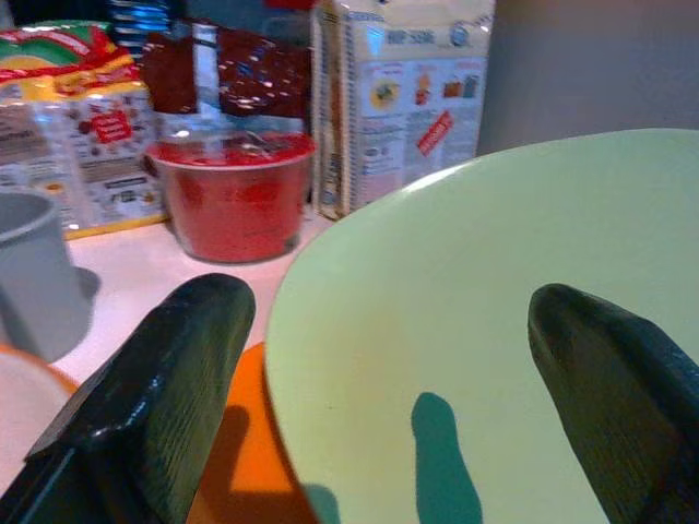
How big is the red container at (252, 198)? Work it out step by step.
Real size ≈ 10.9 cm
Opposite edges: (167, 205), (306, 195)
Size in the image = √((306 - 167)² + (205 - 195)²) = 139 px
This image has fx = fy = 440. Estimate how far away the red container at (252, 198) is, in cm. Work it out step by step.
Distance from the camera = focal length × real size / size in the image = 440 × 10.9 / 139 = 34.5 cm
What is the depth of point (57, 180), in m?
0.354
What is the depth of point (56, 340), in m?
0.241
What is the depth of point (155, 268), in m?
0.345
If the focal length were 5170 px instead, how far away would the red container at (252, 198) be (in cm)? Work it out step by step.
Distance from the camera = focal length × real size / size in the image = 5170 × 10.9 / 139 = 405.4 cm
